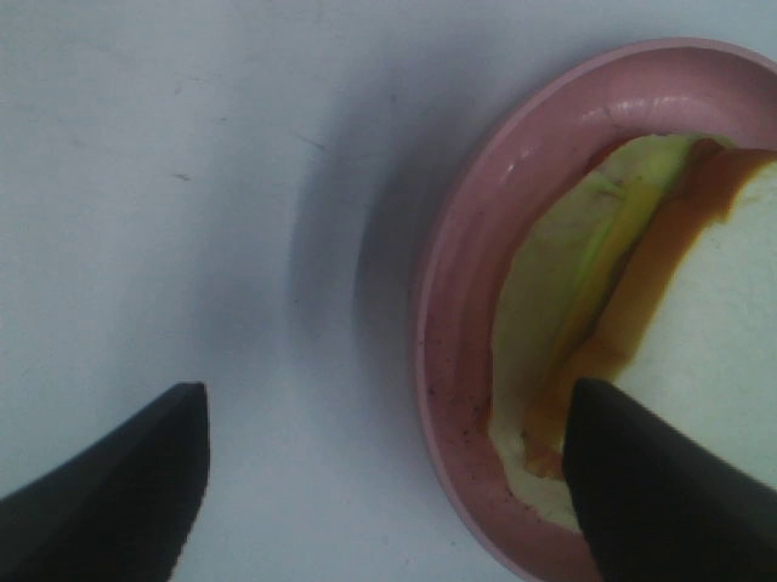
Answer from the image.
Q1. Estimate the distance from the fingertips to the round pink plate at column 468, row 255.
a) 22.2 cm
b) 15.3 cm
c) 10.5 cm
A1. c) 10.5 cm

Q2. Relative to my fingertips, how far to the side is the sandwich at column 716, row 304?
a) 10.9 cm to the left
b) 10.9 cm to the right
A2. b) 10.9 cm to the right

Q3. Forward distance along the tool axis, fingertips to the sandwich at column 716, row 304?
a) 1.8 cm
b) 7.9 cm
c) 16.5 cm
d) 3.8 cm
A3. b) 7.9 cm

